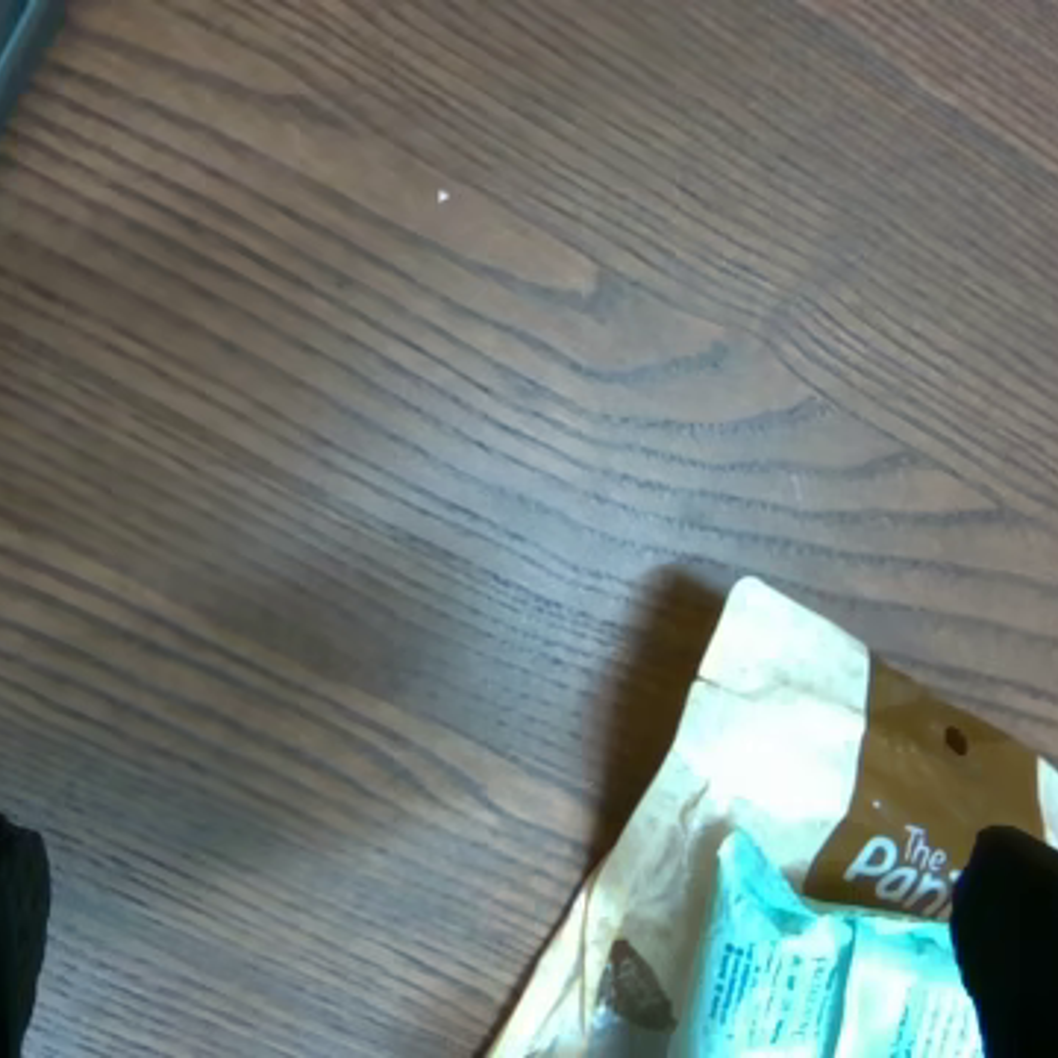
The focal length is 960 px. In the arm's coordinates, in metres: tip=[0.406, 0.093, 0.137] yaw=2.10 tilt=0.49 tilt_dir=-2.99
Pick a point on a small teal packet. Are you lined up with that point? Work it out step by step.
Small teal packet: at (830, 983)
Where the gripper would land: (372, 660)
Error right in the image ~ 0.100 m
Error up in the image ~ -0.069 m
Image right, in the arm's axes = (cos(yaw), sin(yaw)) = (cos(2.10), sin(2.10)) = (-0.505, 0.863)
Image up, in the arm's axes = (-sin(yaw), cos(yaw)) = (-0.863, -0.505)
Move = error right * image right + error up * image up = 0.100 * (-0.505, 0.863) + (-0.069) * (-0.863, -0.505) = (0.009, 0.121) m
Target = tip + move = (0.406, 0.093) + (0.009, 0.121) = (0.415, 0.214) m
Length of the move = sqrt(0.009**2 + 0.121**2) = 0.121 m
Lined up (within 0.02 m)? 0.121 >= 0.02, so no
